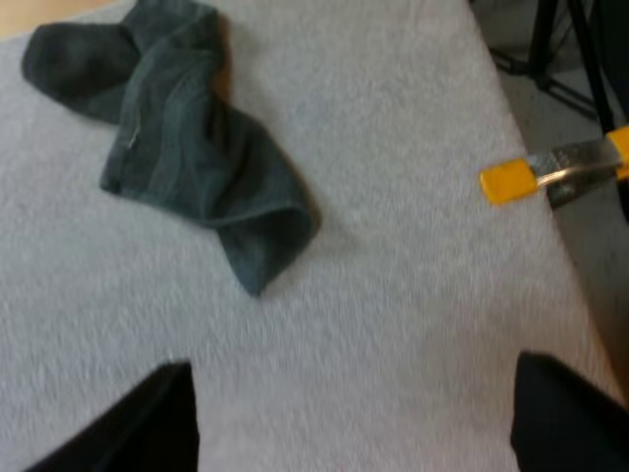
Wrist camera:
Tell which is farther away: the spot at pixel (107, 51) or the spot at pixel (378, 452).

The spot at pixel (107, 51) is more distant.

Tell which is farther away: the spot at pixel (235, 30) or the towel at pixel (188, 158).

The spot at pixel (235, 30) is more distant.

Find the real distance, not the image one, between the spot at pixel (554, 202) and the orange-tipped clamp at pixel (511, 179).

~4.8 cm

Guess how far the orange-tipped clamp at pixel (511, 179) is from the lens.

Close to 42.0 cm.

How far is the towel at pixel (188, 158) located from the spot at pixel (517, 173)?

I'd say 23.5 cm.

